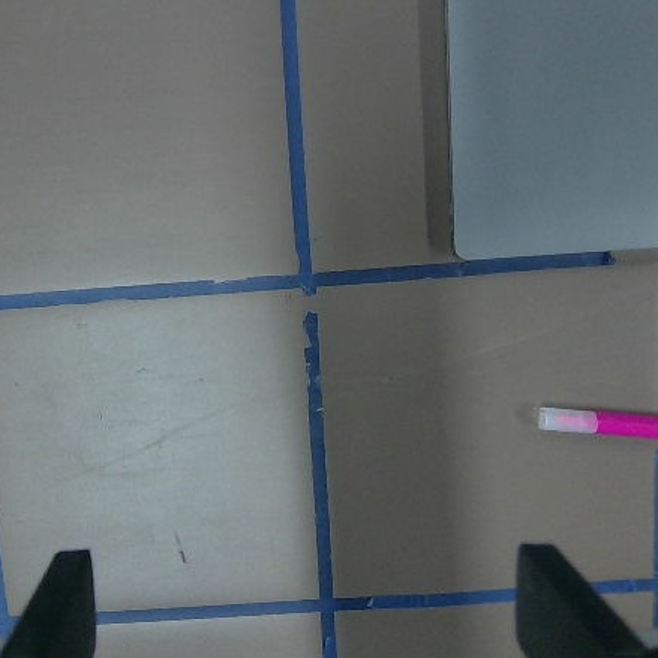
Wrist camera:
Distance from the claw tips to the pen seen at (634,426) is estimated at 0.406 m.
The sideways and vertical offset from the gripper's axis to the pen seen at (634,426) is 0.251 m right and 0.056 m down.
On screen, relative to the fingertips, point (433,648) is lower.
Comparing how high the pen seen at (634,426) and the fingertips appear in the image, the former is higher.
